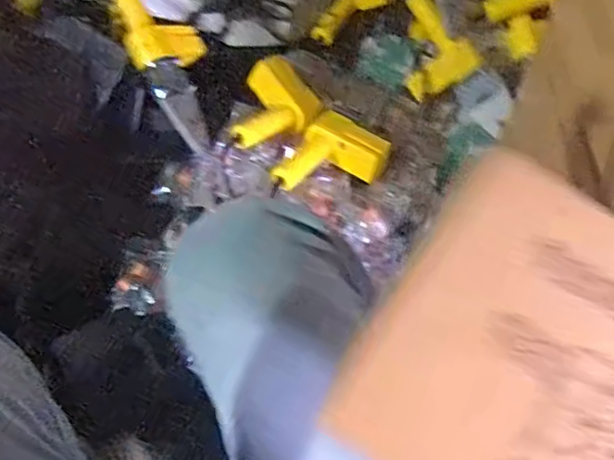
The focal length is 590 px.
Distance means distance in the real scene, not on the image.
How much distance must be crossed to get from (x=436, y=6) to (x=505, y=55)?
0.143m

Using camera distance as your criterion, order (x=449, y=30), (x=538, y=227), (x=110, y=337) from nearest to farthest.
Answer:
(x=538, y=227)
(x=110, y=337)
(x=449, y=30)

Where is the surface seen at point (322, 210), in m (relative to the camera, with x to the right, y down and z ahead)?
(0.021, -0.026, 0.770)

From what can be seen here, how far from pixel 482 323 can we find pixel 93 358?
2.170 ft

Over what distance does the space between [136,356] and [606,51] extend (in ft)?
2.162

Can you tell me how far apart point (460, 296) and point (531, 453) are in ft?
0.221

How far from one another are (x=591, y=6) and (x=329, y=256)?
1.005 feet

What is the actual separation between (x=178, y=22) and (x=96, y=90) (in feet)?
0.564

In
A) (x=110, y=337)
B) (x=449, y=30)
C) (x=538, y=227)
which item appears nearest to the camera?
(x=538, y=227)

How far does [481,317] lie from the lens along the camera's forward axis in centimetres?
20.9

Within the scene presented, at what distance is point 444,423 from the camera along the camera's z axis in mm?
219

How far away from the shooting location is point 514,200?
8.02 inches

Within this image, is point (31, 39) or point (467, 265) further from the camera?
point (31, 39)

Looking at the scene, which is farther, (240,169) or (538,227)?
(240,169)

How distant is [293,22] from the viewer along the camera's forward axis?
91.9 cm

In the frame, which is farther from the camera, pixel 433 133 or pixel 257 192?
pixel 433 133

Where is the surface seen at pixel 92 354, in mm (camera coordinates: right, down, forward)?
(-271, 158, 764)

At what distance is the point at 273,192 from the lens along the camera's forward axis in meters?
0.755

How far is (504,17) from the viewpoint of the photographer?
0.842 m

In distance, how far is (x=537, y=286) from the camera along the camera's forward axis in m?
0.205

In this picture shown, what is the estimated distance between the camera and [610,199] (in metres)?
0.458

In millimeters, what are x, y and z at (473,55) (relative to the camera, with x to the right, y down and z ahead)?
(252, -265, 873)

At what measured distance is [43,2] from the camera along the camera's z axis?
89.9 centimetres
